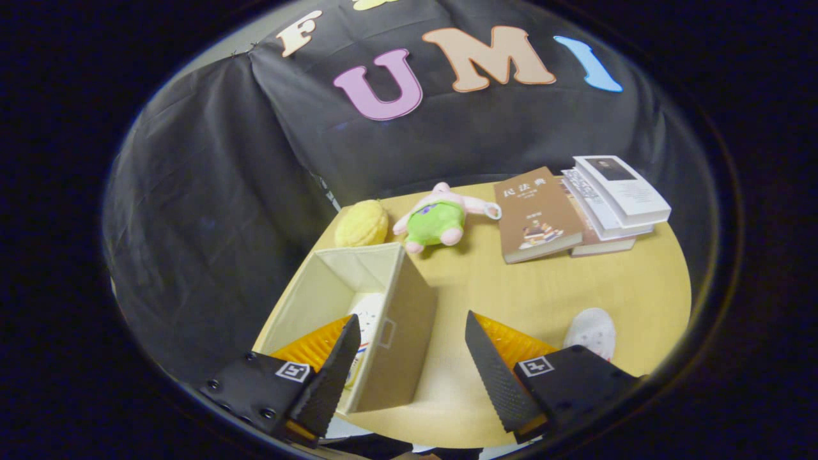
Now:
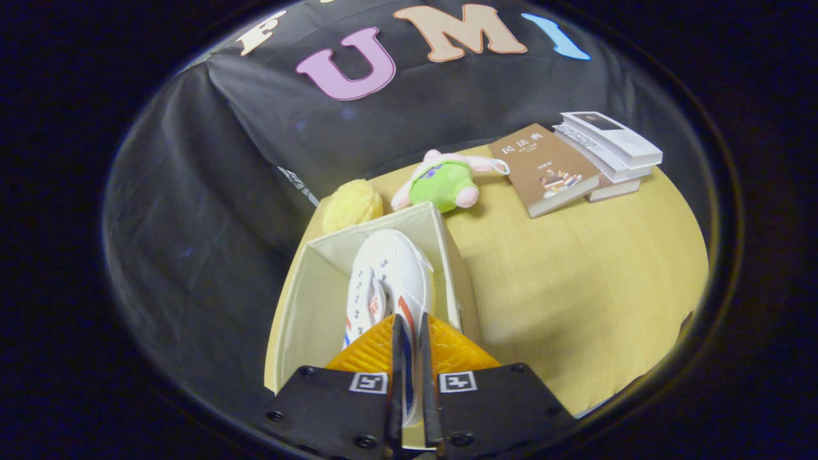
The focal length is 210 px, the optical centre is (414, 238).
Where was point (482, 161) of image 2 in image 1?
[476, 204]
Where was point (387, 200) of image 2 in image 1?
[392, 223]
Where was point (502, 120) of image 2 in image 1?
[521, 156]
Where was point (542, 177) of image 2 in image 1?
[526, 228]
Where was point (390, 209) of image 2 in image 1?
[390, 233]
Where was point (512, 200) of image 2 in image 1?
[496, 244]
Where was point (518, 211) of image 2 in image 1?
[498, 254]
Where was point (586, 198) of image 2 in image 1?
[569, 252]
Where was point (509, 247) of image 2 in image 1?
[476, 286]
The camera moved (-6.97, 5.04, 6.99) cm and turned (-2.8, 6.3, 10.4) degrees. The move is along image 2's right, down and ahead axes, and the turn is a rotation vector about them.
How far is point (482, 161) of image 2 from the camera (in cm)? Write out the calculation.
In image 1: (476, 204)
Lens distortion: too large to triangulate
Depth ≈ 39.7 cm
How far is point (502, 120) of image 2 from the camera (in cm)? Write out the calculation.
In image 1: (521, 156)
Lens distortion: too large to triangulate
Depth ≈ 59.6 cm
